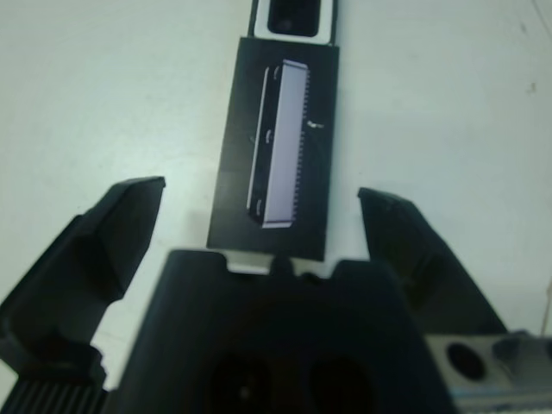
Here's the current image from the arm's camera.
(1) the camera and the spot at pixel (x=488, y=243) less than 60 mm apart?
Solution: No.
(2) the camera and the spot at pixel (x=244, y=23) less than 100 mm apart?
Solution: No.
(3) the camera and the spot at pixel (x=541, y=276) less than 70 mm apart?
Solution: No.
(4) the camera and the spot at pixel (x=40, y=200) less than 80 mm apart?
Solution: No.
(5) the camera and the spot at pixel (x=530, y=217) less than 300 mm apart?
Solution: Yes.
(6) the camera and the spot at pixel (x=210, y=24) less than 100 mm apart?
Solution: No.
